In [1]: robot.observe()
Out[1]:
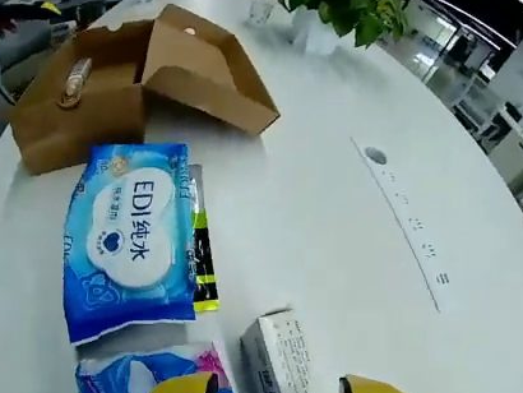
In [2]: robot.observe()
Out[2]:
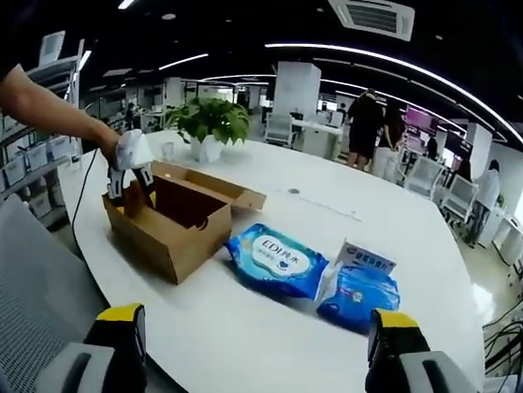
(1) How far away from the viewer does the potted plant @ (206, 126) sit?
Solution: The z-distance from the camera to the potted plant @ (206, 126) is 72.5 cm.
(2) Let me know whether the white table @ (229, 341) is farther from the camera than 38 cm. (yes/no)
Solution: No.
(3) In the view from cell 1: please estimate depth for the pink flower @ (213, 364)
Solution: The depth of the pink flower @ (213, 364) is 14.5 cm.
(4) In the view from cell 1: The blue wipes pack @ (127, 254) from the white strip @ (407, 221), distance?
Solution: Taking depth into account, the blue wipes pack @ (127, 254) and the white strip @ (407, 221) are 33.1 cm apart.
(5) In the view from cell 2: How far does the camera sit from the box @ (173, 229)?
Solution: The box @ (173, 229) lies at roughly 41.5 cm from the camera.
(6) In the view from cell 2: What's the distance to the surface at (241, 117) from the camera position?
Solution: The camera is separated from the surface at (241, 117) by 83.1 cm.
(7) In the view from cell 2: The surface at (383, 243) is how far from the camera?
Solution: The surface at (383, 243) lies at roughly 44.9 cm from the camera.
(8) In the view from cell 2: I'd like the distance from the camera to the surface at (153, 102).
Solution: The camera sees the surface at (153, 102) at a depth of 535.7 cm.
